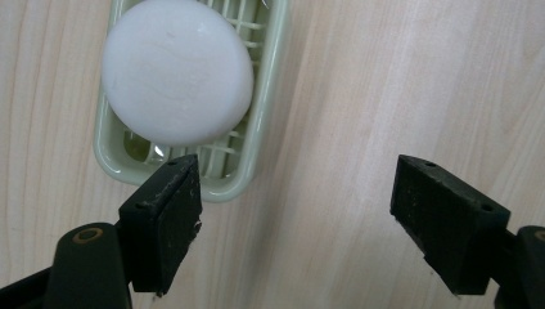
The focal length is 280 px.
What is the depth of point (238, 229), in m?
0.180
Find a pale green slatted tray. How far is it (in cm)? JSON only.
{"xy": [131, 157], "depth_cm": 15.3}
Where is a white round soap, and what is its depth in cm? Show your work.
Location: (179, 75)
Edge pixels: (102, 72), (252, 72)
Size in pixels = 252 - 102 = 150 px
Physical size: about 6.5 cm
Depth = focal length * physical size / size in pixels = 280 * 6.5 / 150 = 12.1 cm
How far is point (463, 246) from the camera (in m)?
0.068
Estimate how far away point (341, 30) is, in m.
0.162
